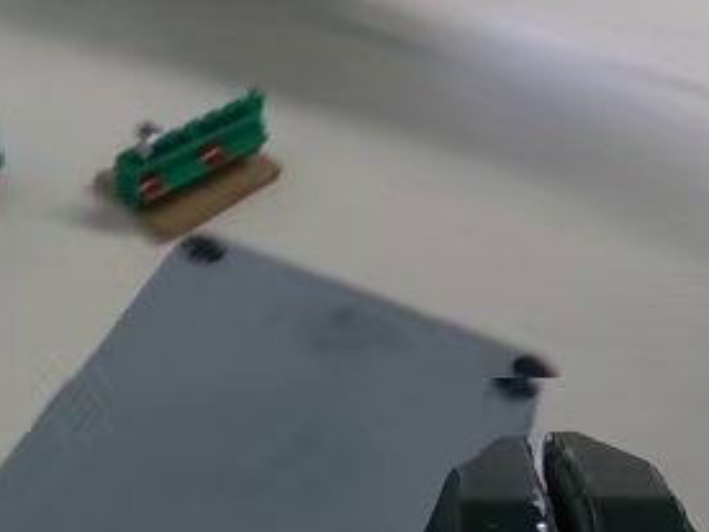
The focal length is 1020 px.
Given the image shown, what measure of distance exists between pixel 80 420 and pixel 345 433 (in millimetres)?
39

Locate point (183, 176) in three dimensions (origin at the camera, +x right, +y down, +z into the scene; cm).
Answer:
(-4.3, -2.2, 26.6)

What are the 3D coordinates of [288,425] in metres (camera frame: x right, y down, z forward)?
(-0.010, 0.025, 0.155)

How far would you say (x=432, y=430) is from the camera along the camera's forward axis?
160 mm

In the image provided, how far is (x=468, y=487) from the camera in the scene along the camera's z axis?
79 mm

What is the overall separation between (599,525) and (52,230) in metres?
0.21

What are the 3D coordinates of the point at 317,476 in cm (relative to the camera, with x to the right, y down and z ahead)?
(-0.5, 3.1, 14.8)

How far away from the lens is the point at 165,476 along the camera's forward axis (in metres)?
0.14

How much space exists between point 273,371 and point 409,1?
24.0 cm

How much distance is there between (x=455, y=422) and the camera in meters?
0.16

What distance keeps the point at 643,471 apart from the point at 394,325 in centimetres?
10.3

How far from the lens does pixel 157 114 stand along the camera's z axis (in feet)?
0.99

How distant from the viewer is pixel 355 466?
0.15 metres

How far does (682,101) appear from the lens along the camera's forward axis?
1.199 feet

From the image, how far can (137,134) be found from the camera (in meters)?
0.29

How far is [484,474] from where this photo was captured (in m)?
0.08
